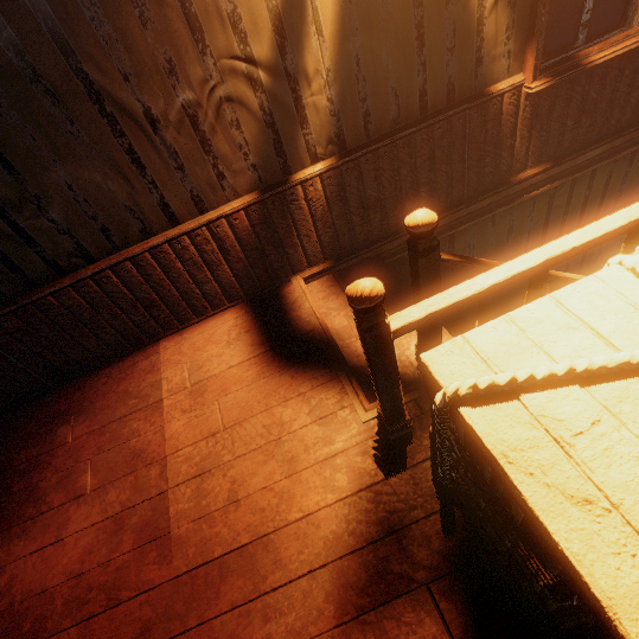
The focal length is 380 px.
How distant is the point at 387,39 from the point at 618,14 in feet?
6.70

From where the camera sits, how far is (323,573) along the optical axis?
1857 millimetres

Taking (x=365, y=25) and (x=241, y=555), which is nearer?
(x=241, y=555)

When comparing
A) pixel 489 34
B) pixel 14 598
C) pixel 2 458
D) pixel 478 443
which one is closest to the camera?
pixel 478 443

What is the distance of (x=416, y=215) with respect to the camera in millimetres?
1743

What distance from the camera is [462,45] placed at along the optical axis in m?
2.63

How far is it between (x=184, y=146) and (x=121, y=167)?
1.37 ft

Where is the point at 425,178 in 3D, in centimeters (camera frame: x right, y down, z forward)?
(86, -116, 317)

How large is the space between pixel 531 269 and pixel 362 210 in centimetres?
175

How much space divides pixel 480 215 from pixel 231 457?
301 cm

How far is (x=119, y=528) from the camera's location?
7.41 feet

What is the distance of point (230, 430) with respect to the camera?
251cm

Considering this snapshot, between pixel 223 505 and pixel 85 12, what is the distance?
8.94 feet

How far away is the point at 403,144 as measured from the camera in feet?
9.52

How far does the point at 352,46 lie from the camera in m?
2.40

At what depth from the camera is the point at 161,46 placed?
2.06 metres

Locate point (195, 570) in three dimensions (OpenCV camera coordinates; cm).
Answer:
(-67, 134, 200)

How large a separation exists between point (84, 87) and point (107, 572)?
272 centimetres

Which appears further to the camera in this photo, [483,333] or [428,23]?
[428,23]

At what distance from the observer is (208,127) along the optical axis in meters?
2.40

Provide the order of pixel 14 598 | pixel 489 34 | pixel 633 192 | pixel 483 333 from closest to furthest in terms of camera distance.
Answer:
1. pixel 483 333
2. pixel 14 598
3. pixel 489 34
4. pixel 633 192

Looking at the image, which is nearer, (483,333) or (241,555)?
(483,333)

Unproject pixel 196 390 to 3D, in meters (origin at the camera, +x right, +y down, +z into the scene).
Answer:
(-0.93, 0.54, 2.82)
